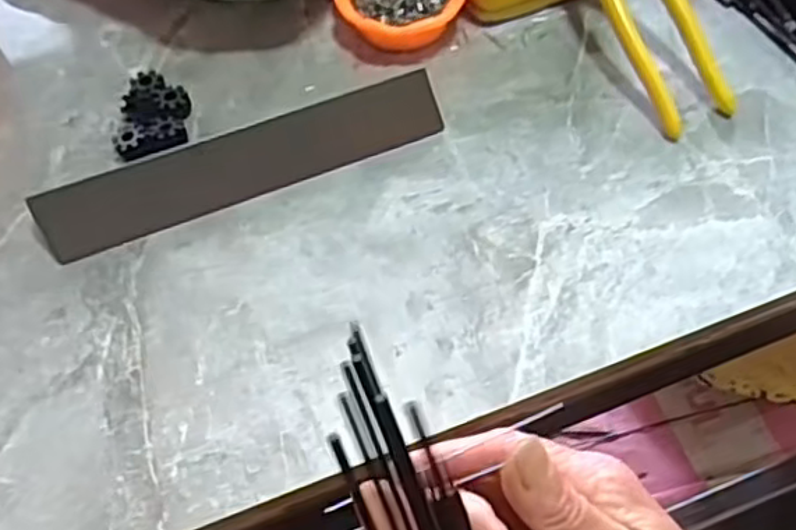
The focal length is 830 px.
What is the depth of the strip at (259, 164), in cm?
44.7
